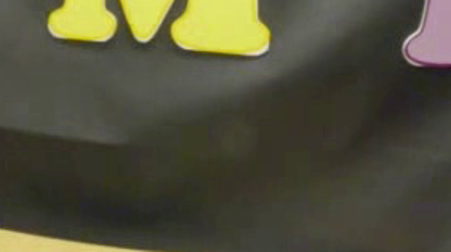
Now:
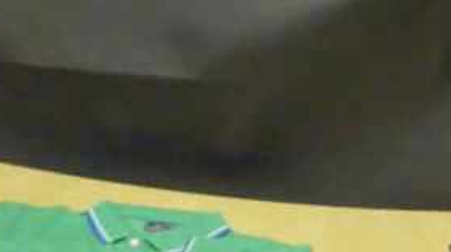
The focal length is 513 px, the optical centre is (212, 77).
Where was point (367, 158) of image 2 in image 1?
[276, 217]
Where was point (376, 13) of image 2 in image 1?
[295, 94]
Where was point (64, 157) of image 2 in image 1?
out of view
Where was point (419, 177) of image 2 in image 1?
[323, 233]
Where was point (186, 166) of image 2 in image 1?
[109, 222]
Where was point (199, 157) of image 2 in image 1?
[121, 214]
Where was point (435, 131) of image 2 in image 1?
[339, 195]
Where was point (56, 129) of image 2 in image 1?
out of view
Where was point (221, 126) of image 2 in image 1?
[144, 187]
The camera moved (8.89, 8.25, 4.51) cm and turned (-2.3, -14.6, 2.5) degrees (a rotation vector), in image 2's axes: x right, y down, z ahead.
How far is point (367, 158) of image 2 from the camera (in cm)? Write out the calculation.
Same point in image 1: (276, 217)
Lens distortion: too large to triangulate
Estimated depth ≈ 69.0 cm
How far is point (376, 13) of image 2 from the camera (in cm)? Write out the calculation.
Same point in image 1: (295, 94)
Lens distortion: too large to triangulate
Estimated depth ≈ 65.1 cm
